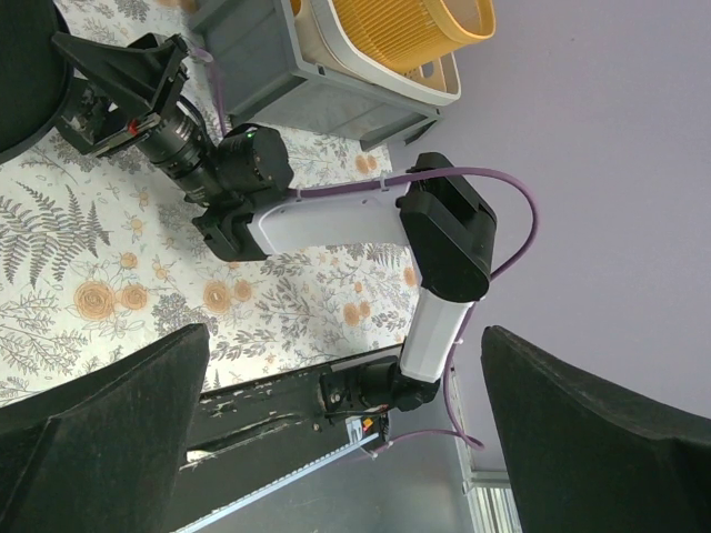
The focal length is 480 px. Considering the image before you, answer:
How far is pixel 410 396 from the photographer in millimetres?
668

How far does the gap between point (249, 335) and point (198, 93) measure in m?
0.332

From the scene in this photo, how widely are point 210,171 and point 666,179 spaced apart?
71.8 cm

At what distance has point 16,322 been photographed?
1.354 feet

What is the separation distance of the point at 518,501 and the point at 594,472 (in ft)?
0.140

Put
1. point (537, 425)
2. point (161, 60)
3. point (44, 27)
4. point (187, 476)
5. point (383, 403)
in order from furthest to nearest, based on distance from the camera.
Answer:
point (383, 403) → point (187, 476) → point (161, 60) → point (44, 27) → point (537, 425)

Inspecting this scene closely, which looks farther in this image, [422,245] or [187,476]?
[187,476]

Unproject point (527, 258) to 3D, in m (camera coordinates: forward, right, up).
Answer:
(0.913, 0.328, 0.016)

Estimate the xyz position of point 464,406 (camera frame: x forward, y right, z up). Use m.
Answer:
(1.002, 0.230, -0.296)

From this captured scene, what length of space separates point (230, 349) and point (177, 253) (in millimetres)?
132

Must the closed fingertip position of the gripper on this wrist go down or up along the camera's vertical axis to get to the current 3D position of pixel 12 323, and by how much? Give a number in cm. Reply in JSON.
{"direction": "down", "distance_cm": 3.0}

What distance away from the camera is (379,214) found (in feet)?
1.477

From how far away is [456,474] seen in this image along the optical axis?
3.010ft

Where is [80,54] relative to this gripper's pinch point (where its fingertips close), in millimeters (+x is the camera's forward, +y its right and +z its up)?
(208, -205, 180)

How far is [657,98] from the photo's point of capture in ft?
2.555

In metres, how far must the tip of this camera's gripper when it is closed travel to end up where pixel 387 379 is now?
0.575

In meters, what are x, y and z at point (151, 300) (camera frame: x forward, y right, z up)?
(0.518, -0.223, -0.037)

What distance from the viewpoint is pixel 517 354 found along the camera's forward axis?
11.9cm

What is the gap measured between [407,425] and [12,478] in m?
0.817

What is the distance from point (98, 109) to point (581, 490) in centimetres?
46.4

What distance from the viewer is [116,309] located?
19.08 inches

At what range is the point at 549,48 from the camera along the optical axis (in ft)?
2.867

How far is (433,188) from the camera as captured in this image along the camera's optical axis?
0.469 meters

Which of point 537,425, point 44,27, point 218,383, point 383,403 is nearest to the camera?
point 537,425

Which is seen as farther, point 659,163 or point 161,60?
point 659,163

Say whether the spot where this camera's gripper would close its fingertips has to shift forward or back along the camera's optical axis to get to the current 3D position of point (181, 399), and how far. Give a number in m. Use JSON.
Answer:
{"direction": "back", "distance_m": 0.022}

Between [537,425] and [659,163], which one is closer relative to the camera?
[537,425]
